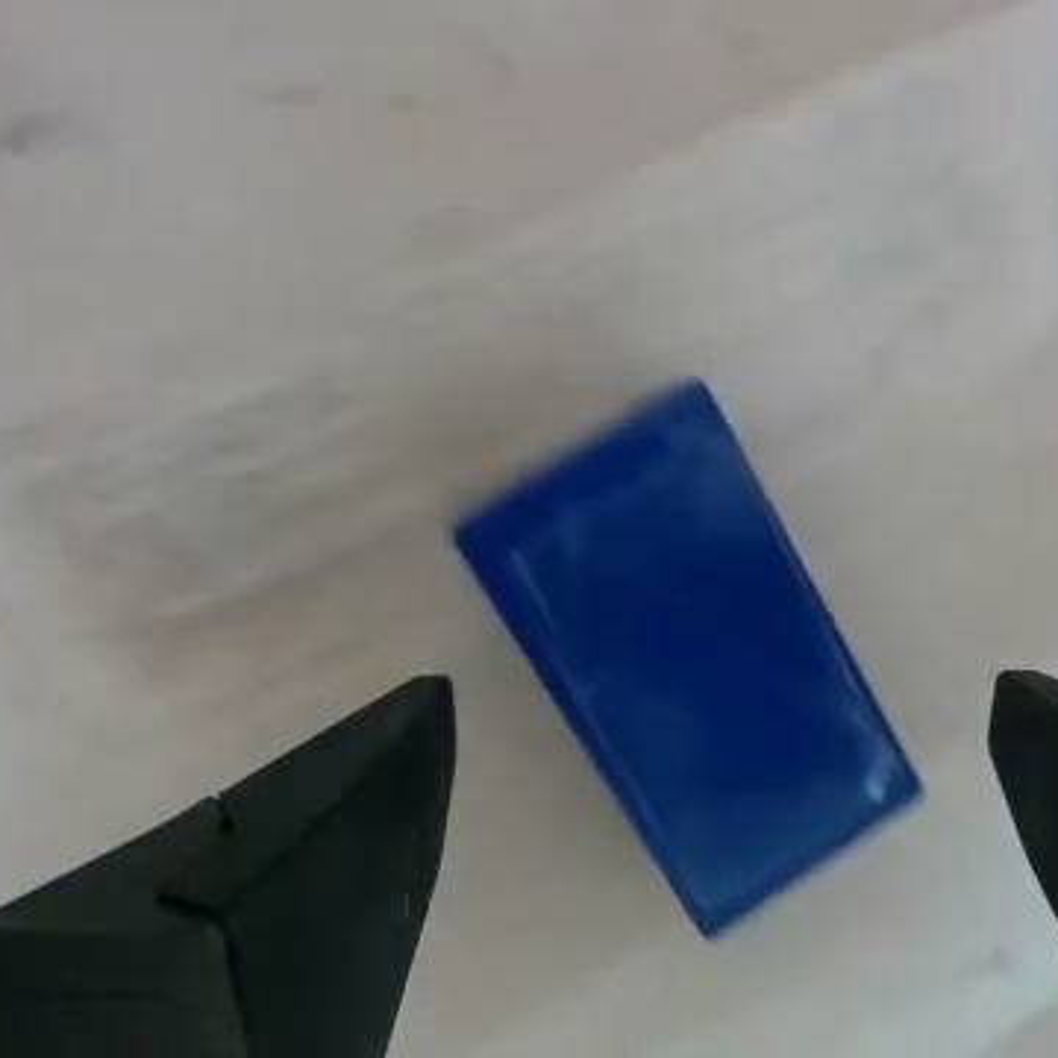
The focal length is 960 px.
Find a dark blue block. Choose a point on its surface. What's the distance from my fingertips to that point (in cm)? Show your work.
Where the fingertips would meet: at (718, 705), depth ≈ 11.0 cm
Dark blue block: at (686, 653), depth ≈ 10.9 cm
Forward = object depth − fingertip depth = 10.9 − 11.0 = -0.1 cm
Right of the fingertips ≈ -0.4 cm
Down from the fingertips ≈ -0.6 cm
Distance = √(forward² + right² + down²) = √((-0.1)² + (-0.4)² + (-0.6)²) = 0.7 cm
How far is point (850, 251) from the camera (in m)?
0.124
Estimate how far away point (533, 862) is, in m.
0.124
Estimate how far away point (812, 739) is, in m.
0.113
